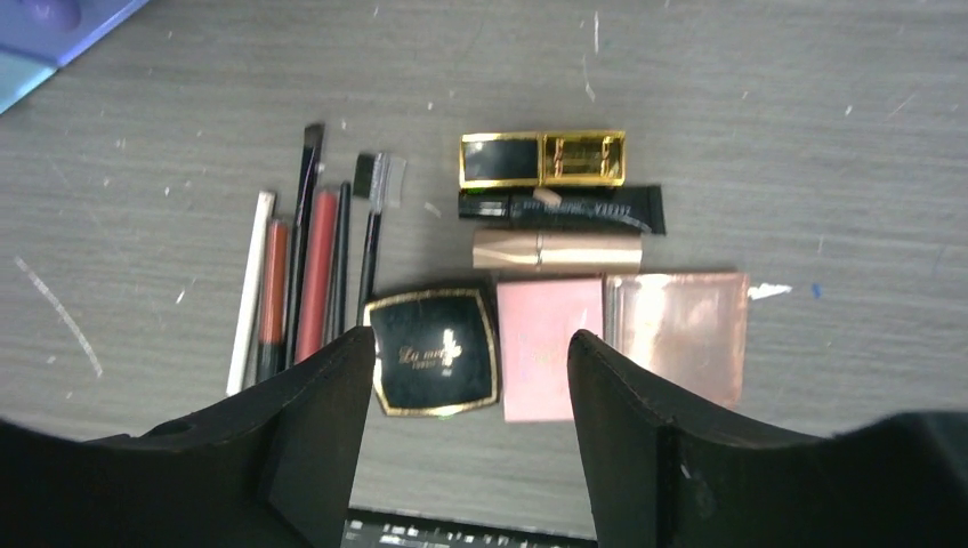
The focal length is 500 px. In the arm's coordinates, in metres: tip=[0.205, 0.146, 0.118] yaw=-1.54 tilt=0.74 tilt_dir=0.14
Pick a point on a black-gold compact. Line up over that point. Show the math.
Black-gold compact: pixel (435, 371)
Spot straight below the gripper: (491, 288)
Error right in the image ≈ -0.027 m
Error up in the image ≈ -0.040 m
Image right, in the arm's axes = (cos(yaw), sin(yaw)) = (cos(-1.54), sin(-1.54)) = (0.031, -1.000)
Image up, in the arm's axes = (-sin(yaw), cos(yaw)) = (1.000, 0.031)
Move = error right × image right + error up × image up = -0.027 × (0.031, -1.000) + (-0.040) × (1.000, 0.031) = (-0.041, 0.026) m
New position = tip + move = (0.205, 0.146) + (-0.041, 0.026) = (0.164, 0.172) m
Length of the move = √((-0.041)² + 0.026²) = 0.049 m
Lined up before moving (within 0.02 m)? 0.049 ≥ 0.02, so no
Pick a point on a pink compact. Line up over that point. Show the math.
Pink compact: pixel (549, 307)
Spot straight below the gripper: (491, 288)
Error right in the image ≈ 0.029 m
Error up in the image ≈ -0.009 m
Image right, in the arm's axes = (cos(yaw), sin(yaw)) = (cos(-1.54), sin(-1.54)) = (0.031, -1.000)
Image up, in the arm's axes = (-sin(yaw), cos(yaw)) = (1.000, 0.031)
Move = error right × image right + error up × image up = 0.029 × (0.031, -1.000) + (-0.009) × (1.000, 0.031) = (-0.008, -0.029) m
New position = tip + move = (0.205, 0.146) + (-0.008, -0.029) = (0.197, 0.117) m
Length of the move = √((-0.008)² + (-0.029)²) = 0.030 m
Lined up before moving (within 0.02 m)? 0.030 ≥ 0.02, so no
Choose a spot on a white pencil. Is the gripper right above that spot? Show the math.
White pencil: pixel (267, 196)
Spot straight below the gripper: (491, 288)
Error right in the image ≈ -0.117 m
Error up in the image ≈ 0.047 m
Image right, in the arm's axes = (cos(yaw), sin(yaw)) = (cos(-1.54), sin(-1.54)) = (0.031, -1.000)
Image up, in the arm's axes = (-sin(yaw), cos(yaw)) = (1.000, 0.031)
Move = error right × image right + error up × image up = -0.117 × (0.031, -1.000) + 0.047 × (1.000, 0.031) = (0.043, 0.118) m
New position = tip + move = (0.205, 0.146) + (0.043, 0.118) = (0.248, 0.264) m
Length of the move = √(0.043² + 0.118²) = 0.126 m
Lined up (within 0.02 m)? 0.126 ≥ 0.02, so no
